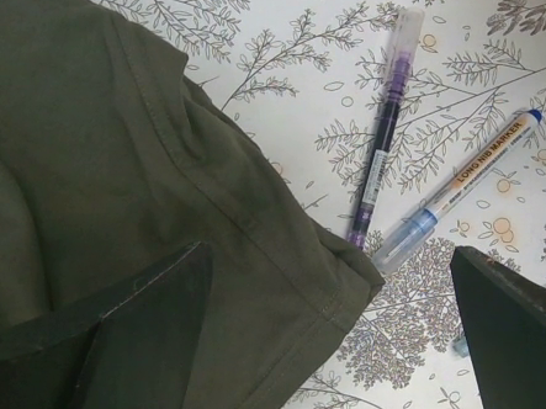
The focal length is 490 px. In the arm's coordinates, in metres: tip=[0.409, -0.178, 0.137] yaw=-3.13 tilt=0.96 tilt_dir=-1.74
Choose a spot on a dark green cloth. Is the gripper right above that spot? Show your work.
Dark green cloth: pixel (96, 163)
Spot straight below the gripper: (291, 245)
Offset right in the picture ≈ -0.088 m
Offset up in the picture ≈ 0.037 m
Picture right, in the arm's axes = (cos(yaw), sin(yaw)) = (cos(-3.13), sin(-3.13)) = (-1.000, -0.012)
Picture up, in the arm's axes = (-sin(yaw), cos(yaw)) = (0.012, -1.000)
Move = offset right × picture right + offset up × picture up = -0.088 × (-1.000, -0.012) + 0.037 × (0.012, -1.000) = (0.088, -0.036) m
Goal = tip + move = (0.409, -0.178) + (0.088, -0.036) = (0.497, -0.214) m
Distance to move = √(0.088² + (-0.036)²) = 0.095 m
Lined up (within 0.02 m)? 0.095 ≥ 0.02, so no
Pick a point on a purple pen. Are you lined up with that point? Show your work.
Purple pen: pixel (409, 21)
Spot straight below the gripper: (291, 245)
Offset right in the picture ≈ 0.069 m
Offset up in the picture ≈ 0.125 m
Picture right, in the arm's axes = (cos(yaw), sin(yaw)) = (cos(-3.13), sin(-3.13)) = (-1.000, -0.012)
Picture up, in the arm's axes = (-sin(yaw), cos(yaw)) = (0.012, -1.000)
Move = offset right × picture right + offset up × picture up = 0.069 × (-1.000, -0.012) + 0.125 × (0.012, -1.000) = (-0.068, -0.126) m
Goal = tip + move = (0.409, -0.178) + (-0.068, -0.126) = (0.341, -0.304) m
Distance to move = √((-0.068)² + (-0.126)²) = 0.143 m
Lined up (within 0.02 m)? 0.143 ≥ 0.02, so no
